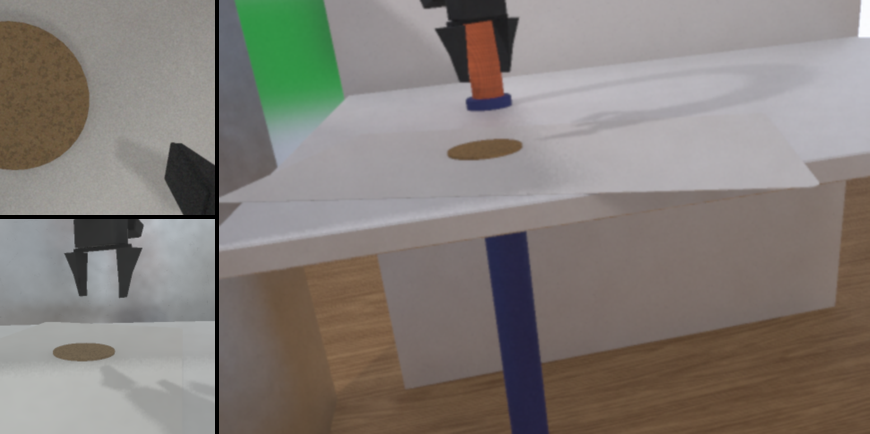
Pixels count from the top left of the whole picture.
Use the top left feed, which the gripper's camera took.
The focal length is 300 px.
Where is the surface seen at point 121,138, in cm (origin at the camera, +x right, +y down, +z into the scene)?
(1.0, 2.2, 21.4)

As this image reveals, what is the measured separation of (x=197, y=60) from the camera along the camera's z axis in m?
0.202

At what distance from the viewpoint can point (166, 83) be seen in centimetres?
20.4

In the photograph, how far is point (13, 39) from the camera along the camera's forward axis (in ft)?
0.569

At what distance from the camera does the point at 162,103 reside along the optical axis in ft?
0.687

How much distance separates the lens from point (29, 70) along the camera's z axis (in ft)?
0.596

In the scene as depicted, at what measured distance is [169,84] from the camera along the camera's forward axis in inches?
8.08

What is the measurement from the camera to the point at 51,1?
0.174 m

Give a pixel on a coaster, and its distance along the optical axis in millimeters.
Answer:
(10, 95), 185 millimeters

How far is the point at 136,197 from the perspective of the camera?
235 mm
